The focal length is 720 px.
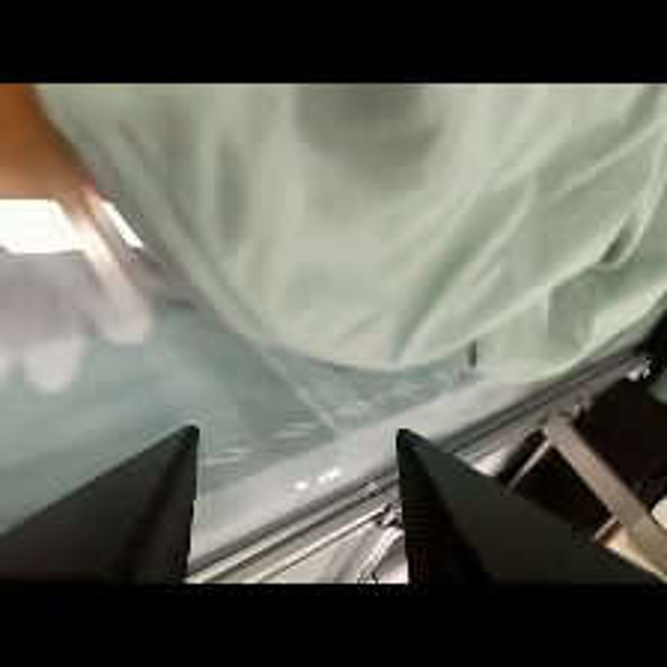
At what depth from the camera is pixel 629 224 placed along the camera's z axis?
0.399 metres

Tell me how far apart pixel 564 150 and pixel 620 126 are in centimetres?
3.8

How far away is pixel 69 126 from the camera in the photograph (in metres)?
0.137

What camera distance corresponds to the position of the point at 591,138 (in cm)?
29.0

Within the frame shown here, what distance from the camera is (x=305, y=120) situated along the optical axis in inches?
6.85

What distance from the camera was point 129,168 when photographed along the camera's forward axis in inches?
5.95

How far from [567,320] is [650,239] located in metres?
0.074

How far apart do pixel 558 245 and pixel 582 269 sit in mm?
66

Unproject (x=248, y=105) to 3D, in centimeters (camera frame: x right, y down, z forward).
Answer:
(-1.4, -5.3, 15.8)

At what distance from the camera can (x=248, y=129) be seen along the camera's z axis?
163 mm

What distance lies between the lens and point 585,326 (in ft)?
1.489

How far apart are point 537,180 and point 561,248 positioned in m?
0.069

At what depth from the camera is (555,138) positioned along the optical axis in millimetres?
270

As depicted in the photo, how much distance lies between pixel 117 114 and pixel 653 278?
426mm

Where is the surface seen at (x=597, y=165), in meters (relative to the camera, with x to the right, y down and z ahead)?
(0.125, -0.078, 0.311)

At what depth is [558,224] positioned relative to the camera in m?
0.335

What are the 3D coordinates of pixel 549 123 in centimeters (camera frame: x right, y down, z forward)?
(8.6, -8.0, 25.8)
